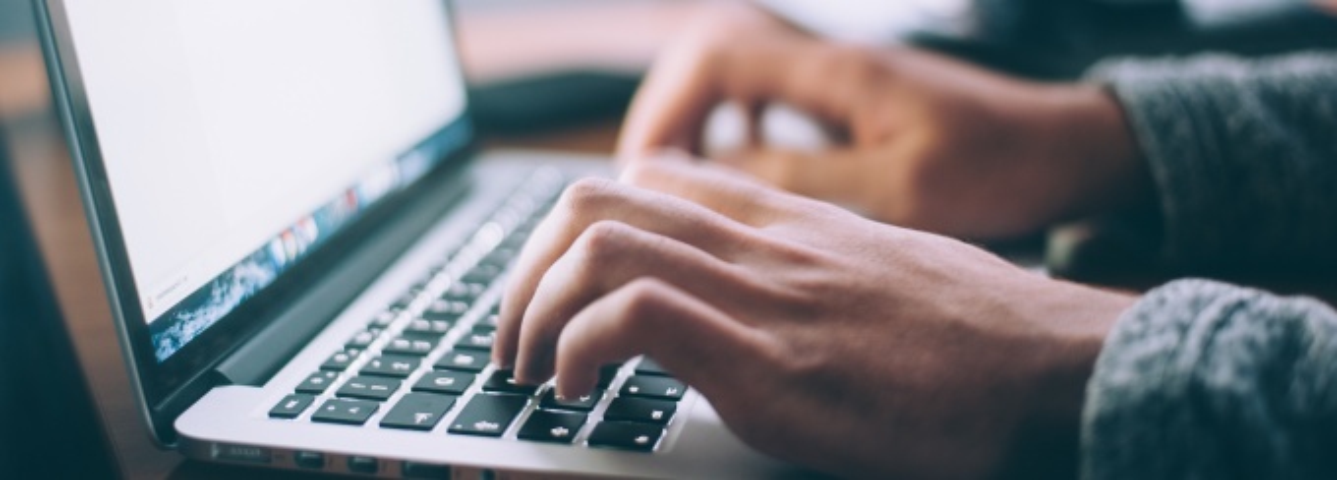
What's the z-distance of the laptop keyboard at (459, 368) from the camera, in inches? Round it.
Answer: Its depth is about 20in.
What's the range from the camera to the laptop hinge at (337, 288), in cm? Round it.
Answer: It's about 57cm away.
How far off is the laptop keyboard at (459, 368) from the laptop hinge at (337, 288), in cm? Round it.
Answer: That's roughly 8cm.
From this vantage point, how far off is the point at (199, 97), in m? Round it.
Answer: The camera is 0.52m from the point at (199, 97).
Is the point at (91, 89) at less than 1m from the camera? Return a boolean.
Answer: True
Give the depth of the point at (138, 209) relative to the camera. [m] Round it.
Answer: I'd say 0.48m.
